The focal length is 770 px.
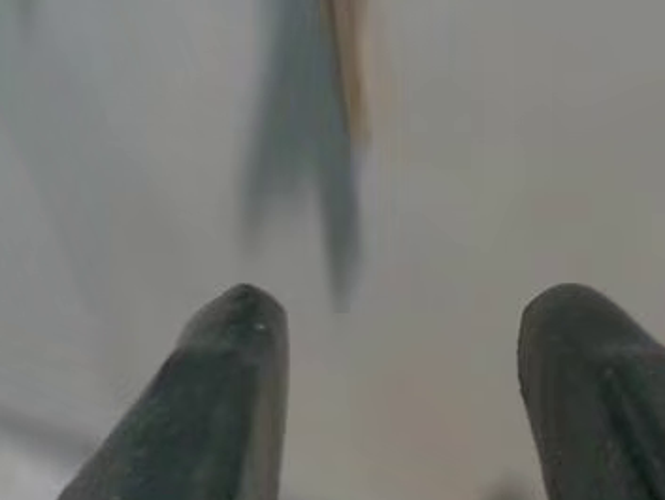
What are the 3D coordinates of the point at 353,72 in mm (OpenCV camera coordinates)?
(4, -30, 129)

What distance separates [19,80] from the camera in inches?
6.78

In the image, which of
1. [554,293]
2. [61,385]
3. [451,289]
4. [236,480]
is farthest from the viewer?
[61,385]

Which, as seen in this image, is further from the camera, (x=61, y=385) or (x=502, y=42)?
(x=61, y=385)

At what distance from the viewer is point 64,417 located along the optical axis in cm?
20.7

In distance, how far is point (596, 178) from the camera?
0.115 m

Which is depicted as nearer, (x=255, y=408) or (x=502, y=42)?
(x=255, y=408)

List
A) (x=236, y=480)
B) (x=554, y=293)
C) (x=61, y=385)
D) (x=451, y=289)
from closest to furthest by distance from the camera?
(x=236, y=480) < (x=554, y=293) < (x=451, y=289) < (x=61, y=385)

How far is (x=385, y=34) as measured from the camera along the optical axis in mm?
123

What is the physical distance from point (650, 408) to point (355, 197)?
0.077 meters

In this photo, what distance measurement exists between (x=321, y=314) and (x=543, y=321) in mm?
58

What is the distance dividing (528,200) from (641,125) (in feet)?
0.066

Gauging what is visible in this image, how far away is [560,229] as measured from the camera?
119 mm

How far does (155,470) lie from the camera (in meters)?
0.063

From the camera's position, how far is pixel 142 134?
15.9cm

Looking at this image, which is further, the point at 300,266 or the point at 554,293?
the point at 300,266

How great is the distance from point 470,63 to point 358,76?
0.065 feet

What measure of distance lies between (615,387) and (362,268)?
0.239 feet

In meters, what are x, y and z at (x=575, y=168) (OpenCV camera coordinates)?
(0.037, -0.012, 0.116)

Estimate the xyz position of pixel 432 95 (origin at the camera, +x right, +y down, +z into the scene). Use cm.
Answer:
(1.6, -2.5, 12.3)

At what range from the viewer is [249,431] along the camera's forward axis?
0.226 feet

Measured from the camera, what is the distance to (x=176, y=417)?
0.224 feet
